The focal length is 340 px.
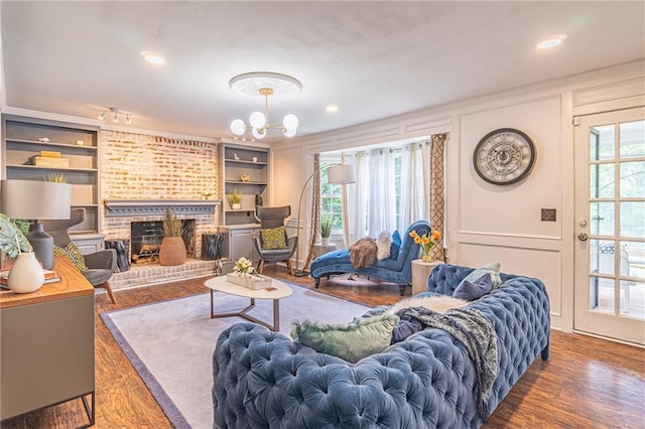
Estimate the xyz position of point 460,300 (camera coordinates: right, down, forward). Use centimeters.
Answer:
(98, 61, 243)

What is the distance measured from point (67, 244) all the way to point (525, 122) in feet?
17.8

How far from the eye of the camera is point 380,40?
8.33 ft

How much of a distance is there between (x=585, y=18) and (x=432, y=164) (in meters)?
2.31

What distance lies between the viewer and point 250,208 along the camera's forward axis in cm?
700

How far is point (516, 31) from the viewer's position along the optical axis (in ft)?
7.91

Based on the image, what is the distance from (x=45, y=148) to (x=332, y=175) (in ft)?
13.6

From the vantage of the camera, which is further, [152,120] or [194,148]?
[194,148]

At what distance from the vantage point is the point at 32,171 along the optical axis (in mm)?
4785

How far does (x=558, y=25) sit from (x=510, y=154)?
157cm

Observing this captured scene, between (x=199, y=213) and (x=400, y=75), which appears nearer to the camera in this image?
(x=400, y=75)

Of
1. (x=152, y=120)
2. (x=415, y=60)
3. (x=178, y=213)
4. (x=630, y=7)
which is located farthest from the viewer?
(x=178, y=213)

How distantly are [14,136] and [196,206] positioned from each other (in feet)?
8.48

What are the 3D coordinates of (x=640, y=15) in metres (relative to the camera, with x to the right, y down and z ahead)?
(2.09, -1.31, 2.25)

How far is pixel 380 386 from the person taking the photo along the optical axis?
1.08 metres

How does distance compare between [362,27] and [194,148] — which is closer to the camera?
[362,27]

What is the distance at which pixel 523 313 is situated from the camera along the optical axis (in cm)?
215

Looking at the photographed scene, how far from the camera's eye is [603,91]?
315 cm

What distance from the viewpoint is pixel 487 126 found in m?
3.89

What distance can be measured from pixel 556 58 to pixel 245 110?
3.38 m

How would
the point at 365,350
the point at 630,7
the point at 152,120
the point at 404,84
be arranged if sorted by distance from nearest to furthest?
the point at 365,350 < the point at 630,7 < the point at 404,84 < the point at 152,120

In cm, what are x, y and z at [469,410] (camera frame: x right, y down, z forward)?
(66, 88, 153)

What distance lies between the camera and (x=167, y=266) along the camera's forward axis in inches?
218
